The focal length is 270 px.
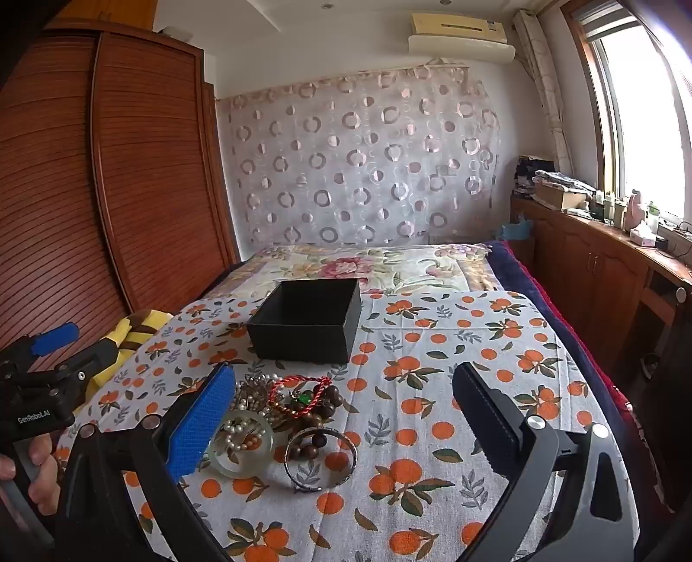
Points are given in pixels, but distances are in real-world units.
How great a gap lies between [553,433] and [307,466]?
0.204 meters

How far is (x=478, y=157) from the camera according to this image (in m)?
1.747

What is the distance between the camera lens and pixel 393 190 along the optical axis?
202.5 cm

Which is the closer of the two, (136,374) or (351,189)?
(136,374)

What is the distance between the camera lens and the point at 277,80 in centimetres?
170.3

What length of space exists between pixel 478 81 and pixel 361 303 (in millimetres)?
2250

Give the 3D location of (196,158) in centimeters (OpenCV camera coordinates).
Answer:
(-77.4, -69.9, 111.0)

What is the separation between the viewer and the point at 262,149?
1.992 metres

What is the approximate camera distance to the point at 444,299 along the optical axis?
420 millimetres

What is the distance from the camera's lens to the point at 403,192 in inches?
79.44

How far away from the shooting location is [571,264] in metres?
1.122

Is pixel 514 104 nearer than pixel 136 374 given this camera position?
No

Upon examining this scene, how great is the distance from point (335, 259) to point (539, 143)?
2049mm

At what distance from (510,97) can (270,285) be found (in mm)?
2359

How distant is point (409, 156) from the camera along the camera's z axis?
73.60 inches

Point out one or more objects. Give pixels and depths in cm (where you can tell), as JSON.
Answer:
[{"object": "loose jade bangle", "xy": [240, 445]}, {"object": "orange-print cloth", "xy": [433, 346], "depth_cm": 32.2}, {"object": "black box", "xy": [307, 322]}]

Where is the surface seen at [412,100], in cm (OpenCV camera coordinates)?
(53.4, -149.2, 164.6)

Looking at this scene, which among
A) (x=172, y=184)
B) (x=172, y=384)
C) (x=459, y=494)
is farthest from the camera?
(x=172, y=184)
